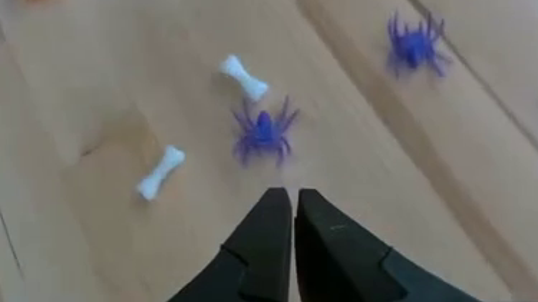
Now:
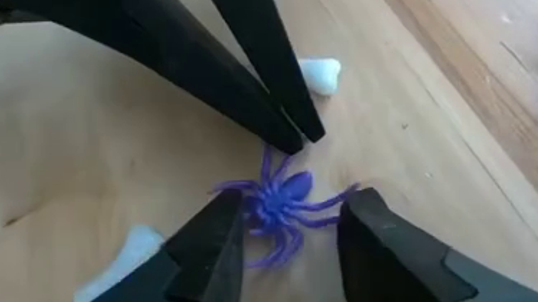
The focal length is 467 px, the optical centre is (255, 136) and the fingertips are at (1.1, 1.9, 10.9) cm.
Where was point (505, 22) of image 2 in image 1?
[367, 22]
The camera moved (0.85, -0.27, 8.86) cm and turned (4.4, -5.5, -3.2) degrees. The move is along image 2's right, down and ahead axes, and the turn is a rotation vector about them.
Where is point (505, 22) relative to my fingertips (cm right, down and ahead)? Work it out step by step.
Match in image 1: (367, 22)
Lens distortion: small
Corrected for the turn = (367, 22) rotated by (-4.4, 5.5, 3.2) degrees = (419, 64)
Disparity in x = 419 - 505 = -86 px
Pixels from centre = 419 - 255 = 164 px
Depth = (focal length × move right - pixels from centre × move ahead) / disparity = (467 × 0.85 - 164 × 8.86) / (-86) = (396.95 - 1453.04) / (-86) = -1056.09 / (-86) = 12.3 cm
Right of the camera = (x - centre x) × depth / focal length = (505 - 255) × 12.3 / 467 = 6.6 cm
Down from the camera = (y - centre y) × depth / focal length = (22 - 136) × 12.3 / 467 = -3.0 cm
Offset = (right, down, depth) - fingertips = (6.6, -3.0, 12.3) - (1.1, 1.9, 10.9) = (5.5, -4.9, 1.4) cm
Between the fingers? no
